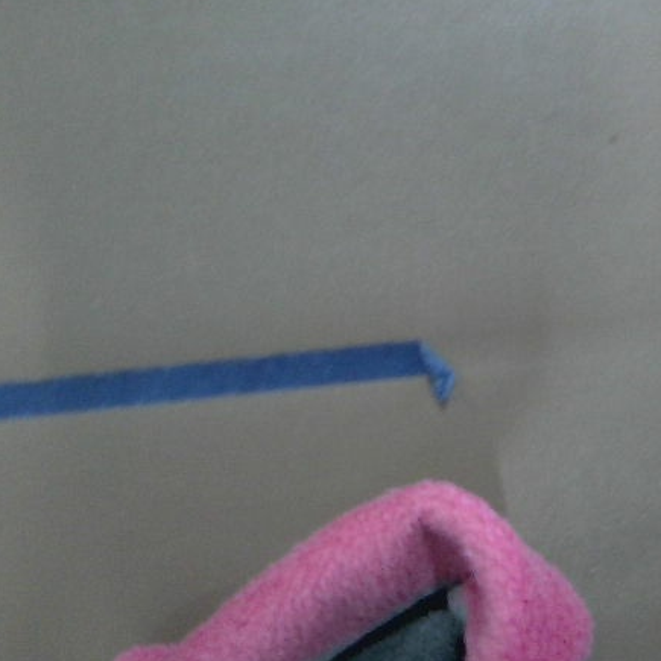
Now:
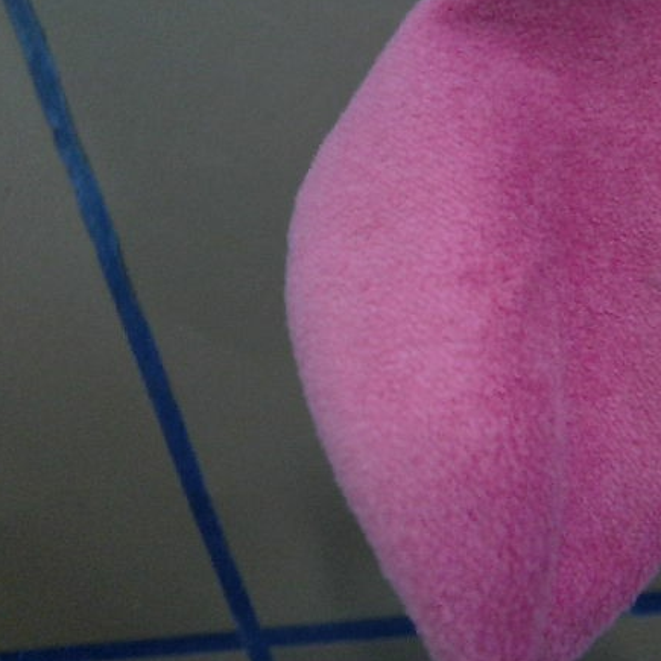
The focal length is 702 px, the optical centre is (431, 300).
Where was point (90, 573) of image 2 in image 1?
out of view
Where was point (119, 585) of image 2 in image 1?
out of view
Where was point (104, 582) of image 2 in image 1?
out of view
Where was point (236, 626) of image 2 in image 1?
out of view
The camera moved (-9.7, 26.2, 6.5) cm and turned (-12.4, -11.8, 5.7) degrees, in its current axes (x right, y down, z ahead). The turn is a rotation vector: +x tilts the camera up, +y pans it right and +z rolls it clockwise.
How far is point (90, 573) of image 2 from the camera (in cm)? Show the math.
In image 1: out of view, so can't triangulate
Depth ≈ 28.7 cm
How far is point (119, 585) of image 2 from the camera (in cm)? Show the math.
In image 1: out of view, so can't triangulate
Depth ≈ 28.7 cm
